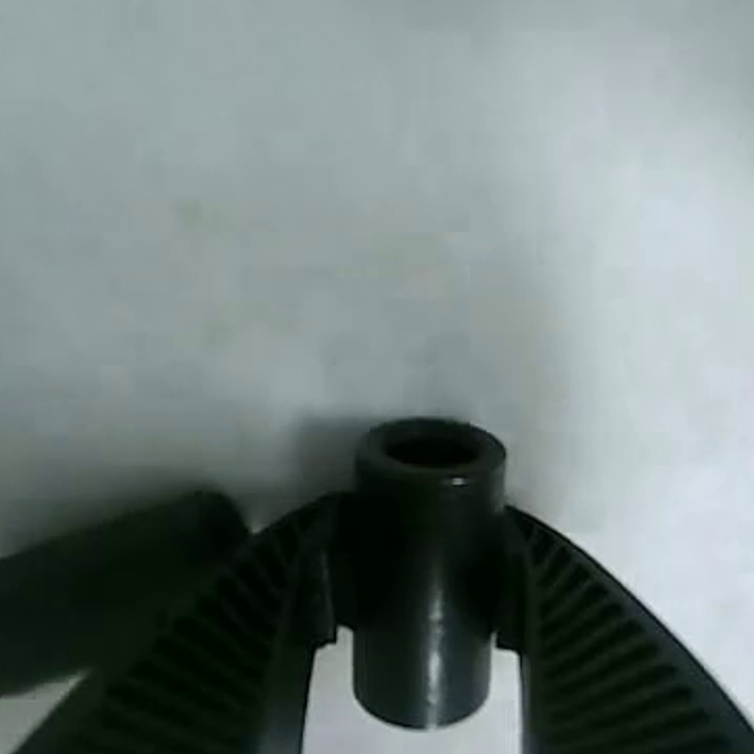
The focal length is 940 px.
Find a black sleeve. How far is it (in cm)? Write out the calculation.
Location: (431, 598)
Endpoints: (414, 729), (427, 419)
Size in the image = sqrt((427 - 414)^2 + (729 - 419)^2) = 310 px
Physical size: about 4.0 cm
Distance from the camera = focal length * physical size / size in the image = 940 * 4.0 / 310 = 12.1 cm
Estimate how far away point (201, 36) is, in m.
0.095
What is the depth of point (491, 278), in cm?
10.4
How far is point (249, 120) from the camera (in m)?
0.098
